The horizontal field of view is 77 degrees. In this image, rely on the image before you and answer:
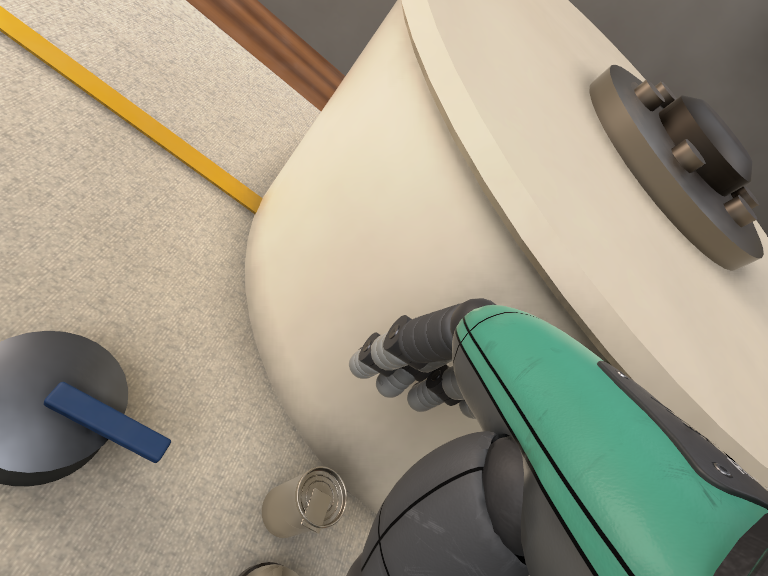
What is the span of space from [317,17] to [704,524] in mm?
2104

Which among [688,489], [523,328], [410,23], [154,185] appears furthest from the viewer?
[154,185]

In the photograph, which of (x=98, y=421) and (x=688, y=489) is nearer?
(x=688, y=489)

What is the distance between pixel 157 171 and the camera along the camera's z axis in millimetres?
431

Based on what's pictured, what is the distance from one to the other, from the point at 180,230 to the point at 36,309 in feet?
0.419

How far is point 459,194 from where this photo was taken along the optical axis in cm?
24.2

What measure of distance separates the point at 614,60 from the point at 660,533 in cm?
56.7

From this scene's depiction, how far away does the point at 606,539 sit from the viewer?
70mm

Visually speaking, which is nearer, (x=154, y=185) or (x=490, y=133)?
(x=490, y=133)

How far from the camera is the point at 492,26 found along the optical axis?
0.983ft

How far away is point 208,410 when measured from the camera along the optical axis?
35.5 centimetres

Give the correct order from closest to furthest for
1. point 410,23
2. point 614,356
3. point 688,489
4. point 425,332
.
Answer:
point 688,489 → point 425,332 → point 614,356 → point 410,23

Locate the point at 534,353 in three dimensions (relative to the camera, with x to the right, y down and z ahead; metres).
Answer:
(0.034, 0.015, 0.108)

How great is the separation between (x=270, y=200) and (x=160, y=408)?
19.7cm

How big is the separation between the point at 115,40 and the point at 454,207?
434mm

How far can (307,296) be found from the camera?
1.130 ft

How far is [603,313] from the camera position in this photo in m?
0.200

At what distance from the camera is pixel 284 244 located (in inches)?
14.67

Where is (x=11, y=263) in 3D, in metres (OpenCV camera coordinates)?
(-0.253, -0.017, 0.325)

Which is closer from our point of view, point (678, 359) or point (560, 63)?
point (678, 359)

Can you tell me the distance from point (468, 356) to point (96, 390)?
24.6cm

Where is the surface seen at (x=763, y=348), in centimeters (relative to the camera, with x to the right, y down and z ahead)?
(24.3, 3.9, 30.7)

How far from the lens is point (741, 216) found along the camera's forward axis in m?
0.340
